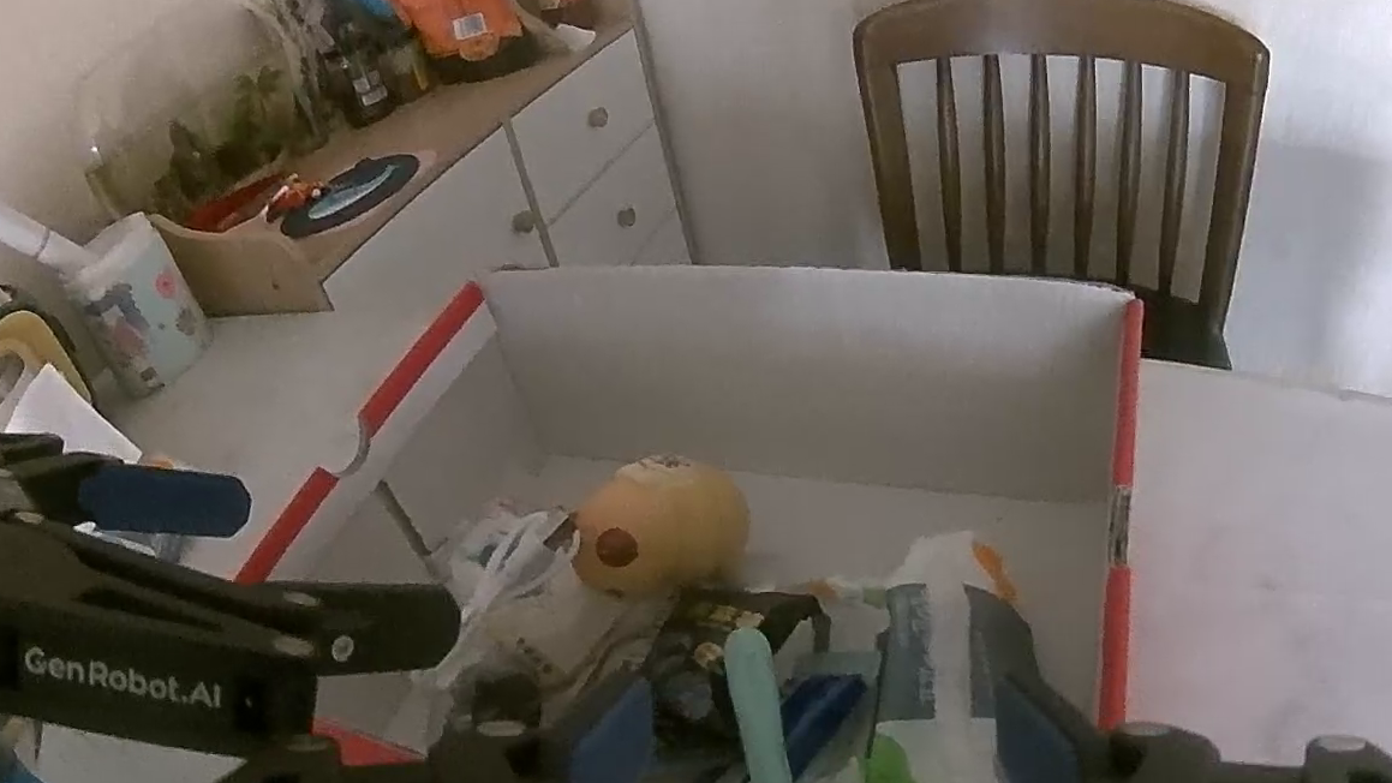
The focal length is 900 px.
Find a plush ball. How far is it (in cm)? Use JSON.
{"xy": [663, 524], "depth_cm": 30.0}
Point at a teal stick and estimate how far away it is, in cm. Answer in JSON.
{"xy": [750, 659], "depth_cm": 27.0}
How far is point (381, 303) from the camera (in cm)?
67.6
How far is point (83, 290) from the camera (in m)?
0.498
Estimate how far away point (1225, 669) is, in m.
0.305
